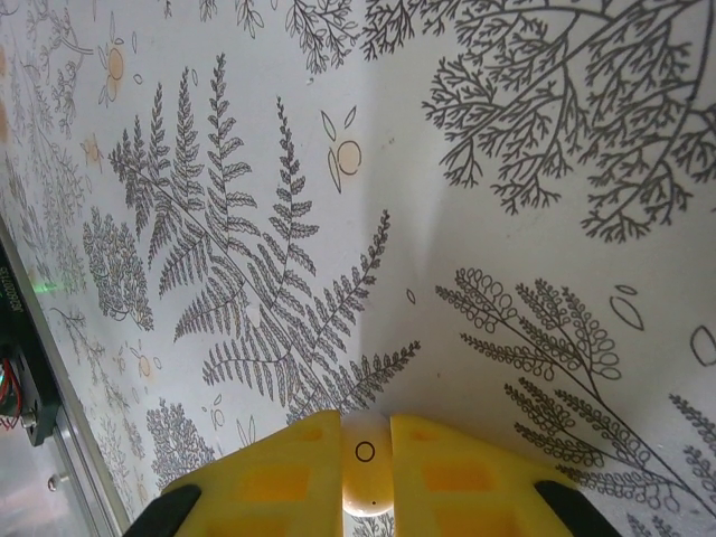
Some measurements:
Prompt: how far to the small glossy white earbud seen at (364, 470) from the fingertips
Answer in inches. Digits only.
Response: 0.3

